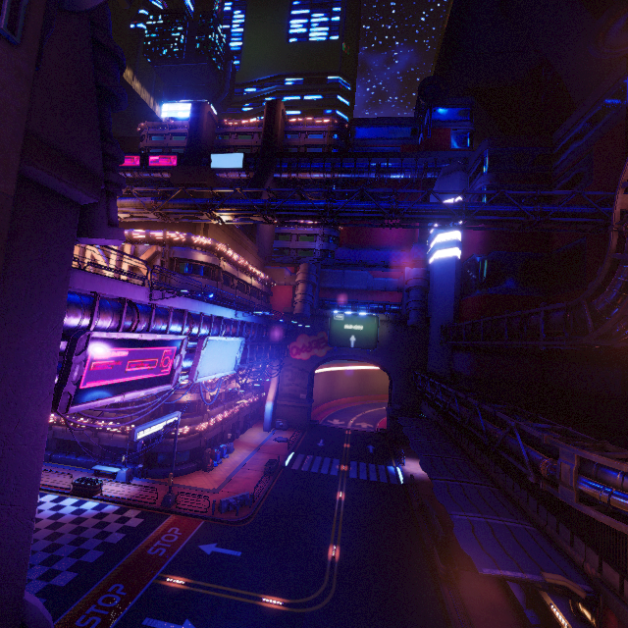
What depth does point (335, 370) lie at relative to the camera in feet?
224

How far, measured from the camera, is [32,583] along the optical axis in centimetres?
1675

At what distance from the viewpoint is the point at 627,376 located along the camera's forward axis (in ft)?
81.3

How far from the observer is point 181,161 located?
203 ft

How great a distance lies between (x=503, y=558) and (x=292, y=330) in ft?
125

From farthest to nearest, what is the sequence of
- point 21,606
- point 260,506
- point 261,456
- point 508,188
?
1. point 508,188
2. point 261,456
3. point 260,506
4. point 21,606

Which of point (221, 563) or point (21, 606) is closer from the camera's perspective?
point (21, 606)

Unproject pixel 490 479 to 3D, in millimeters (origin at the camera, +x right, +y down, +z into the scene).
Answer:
(11753, 11033, 20953)

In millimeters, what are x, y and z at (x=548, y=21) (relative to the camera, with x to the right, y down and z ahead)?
(35076, -43900, 47062)

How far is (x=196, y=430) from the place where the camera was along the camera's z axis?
30.6 m

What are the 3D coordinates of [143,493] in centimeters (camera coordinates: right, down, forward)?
(-1425, 1499, 2628)

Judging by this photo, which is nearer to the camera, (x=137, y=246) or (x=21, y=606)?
(x=21, y=606)

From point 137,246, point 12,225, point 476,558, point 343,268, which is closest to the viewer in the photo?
point 12,225

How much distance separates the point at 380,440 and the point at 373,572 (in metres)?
28.0

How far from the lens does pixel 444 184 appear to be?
47406 mm

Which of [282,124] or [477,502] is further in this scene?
[282,124]

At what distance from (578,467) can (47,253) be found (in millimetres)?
19443

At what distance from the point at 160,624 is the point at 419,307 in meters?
39.8

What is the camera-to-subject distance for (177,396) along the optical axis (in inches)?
1174

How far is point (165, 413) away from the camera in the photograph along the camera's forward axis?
3005 centimetres

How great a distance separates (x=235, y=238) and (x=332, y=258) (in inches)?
987

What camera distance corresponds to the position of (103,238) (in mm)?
11859

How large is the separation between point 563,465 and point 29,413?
60.5 feet
